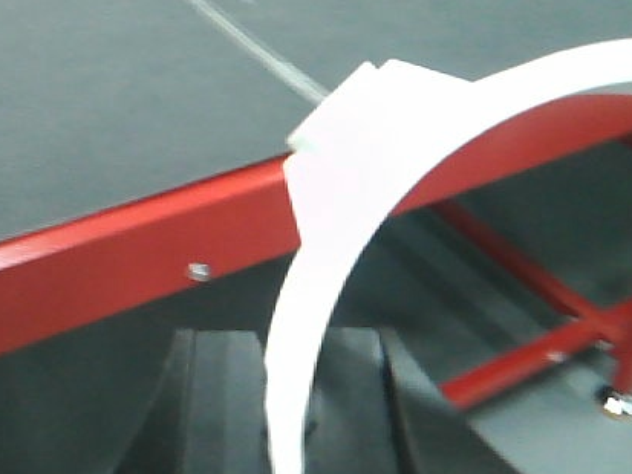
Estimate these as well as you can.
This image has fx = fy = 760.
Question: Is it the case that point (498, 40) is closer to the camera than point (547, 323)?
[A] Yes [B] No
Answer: A

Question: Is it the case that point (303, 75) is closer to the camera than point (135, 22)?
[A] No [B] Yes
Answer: B

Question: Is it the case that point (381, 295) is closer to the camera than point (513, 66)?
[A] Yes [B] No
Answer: B

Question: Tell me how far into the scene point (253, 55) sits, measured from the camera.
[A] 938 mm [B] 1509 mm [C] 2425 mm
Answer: A

